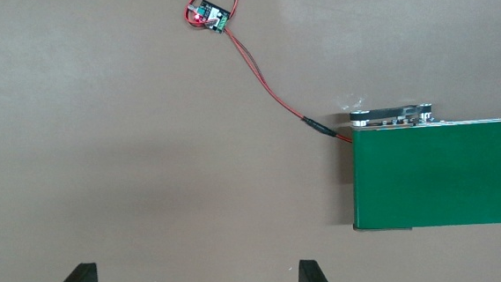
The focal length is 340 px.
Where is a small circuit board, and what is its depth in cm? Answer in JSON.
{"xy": [210, 12], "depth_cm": 52.6}
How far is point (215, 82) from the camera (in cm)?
55.7
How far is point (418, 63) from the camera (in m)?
0.520
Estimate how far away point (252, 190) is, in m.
0.584
